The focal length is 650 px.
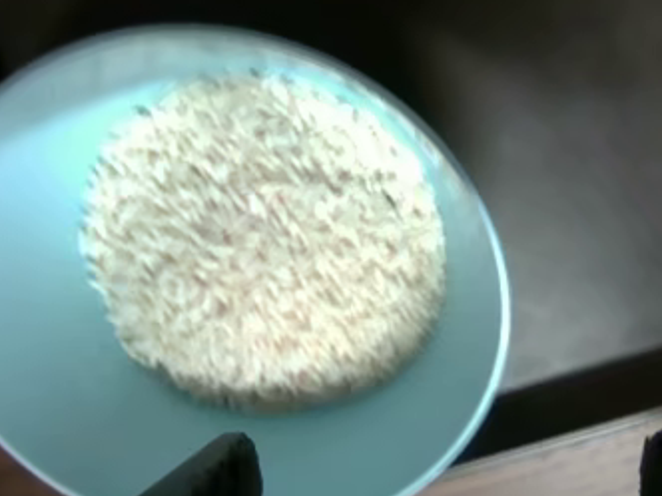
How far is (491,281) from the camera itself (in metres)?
0.140

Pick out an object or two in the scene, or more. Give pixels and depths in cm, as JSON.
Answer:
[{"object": "rice", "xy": [268, 236], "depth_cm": 16.9}, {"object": "white bowl", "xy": [28, 397], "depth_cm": 16.3}]

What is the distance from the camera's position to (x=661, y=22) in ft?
0.482

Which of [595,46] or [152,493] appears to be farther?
[595,46]

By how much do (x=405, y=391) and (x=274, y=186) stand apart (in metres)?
0.062

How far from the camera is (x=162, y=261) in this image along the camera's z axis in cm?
17.5

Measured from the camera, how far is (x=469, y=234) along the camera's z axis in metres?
0.145

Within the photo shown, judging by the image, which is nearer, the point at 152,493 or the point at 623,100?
the point at 152,493

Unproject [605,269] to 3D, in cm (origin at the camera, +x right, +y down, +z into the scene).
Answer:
(7.7, 0.6, 17.3)

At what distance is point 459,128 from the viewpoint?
164mm

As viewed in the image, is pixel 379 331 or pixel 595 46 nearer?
pixel 595 46

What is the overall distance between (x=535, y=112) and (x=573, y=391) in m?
0.085

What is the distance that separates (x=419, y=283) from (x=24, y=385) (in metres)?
0.095

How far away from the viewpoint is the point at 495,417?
0.623ft

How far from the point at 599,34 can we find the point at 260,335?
117mm

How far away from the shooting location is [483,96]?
0.524 ft

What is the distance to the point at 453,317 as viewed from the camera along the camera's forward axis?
0.535ft

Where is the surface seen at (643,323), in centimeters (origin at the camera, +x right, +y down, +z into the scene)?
(9.1, 2.3, 17.8)
